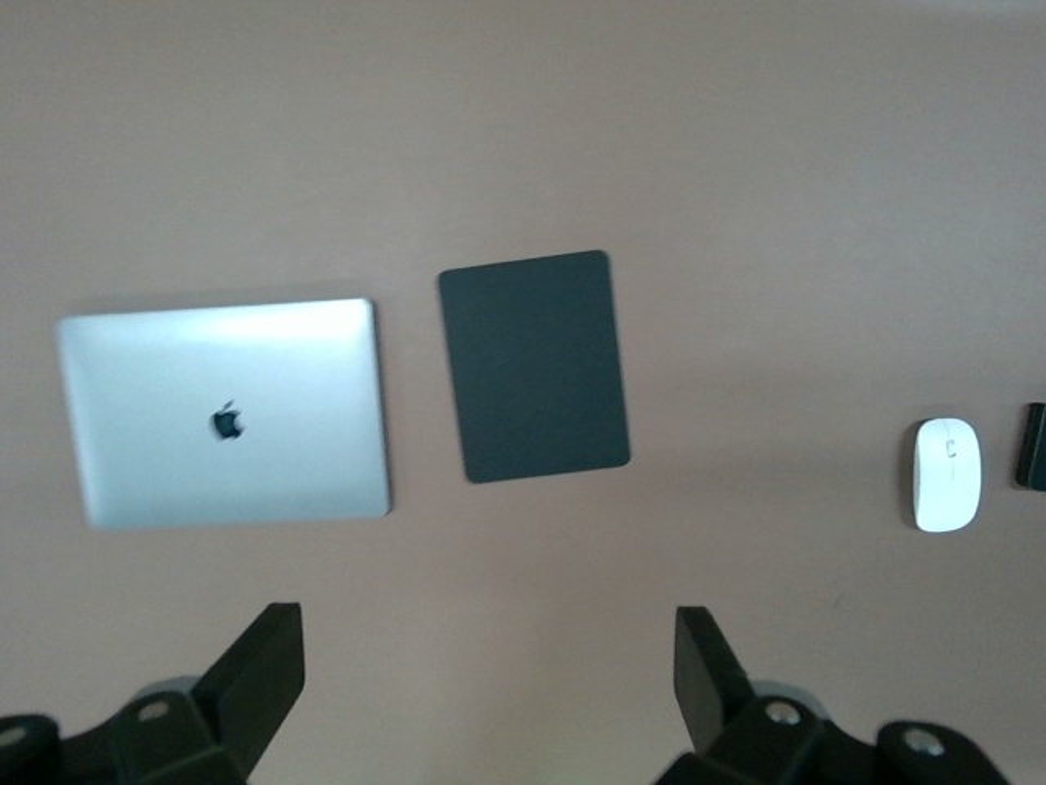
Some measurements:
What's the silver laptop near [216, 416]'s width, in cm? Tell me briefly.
Edge to edge, the silver laptop near [216, 416] spans 21.2 centimetres.
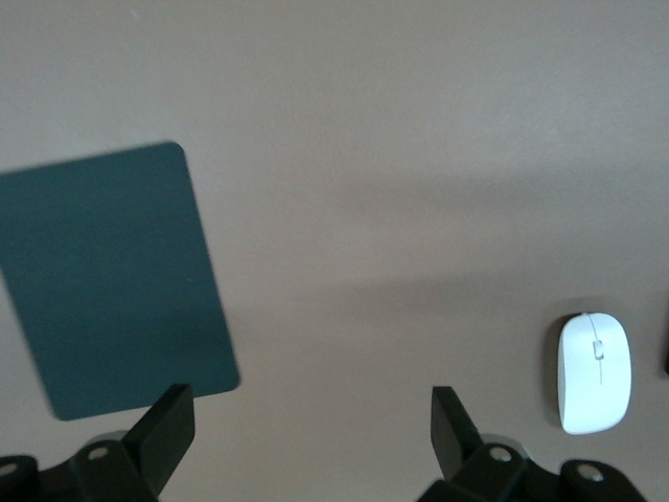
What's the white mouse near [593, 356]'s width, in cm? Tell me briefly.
Edge to edge, the white mouse near [593, 356] spans 5.9 centimetres.
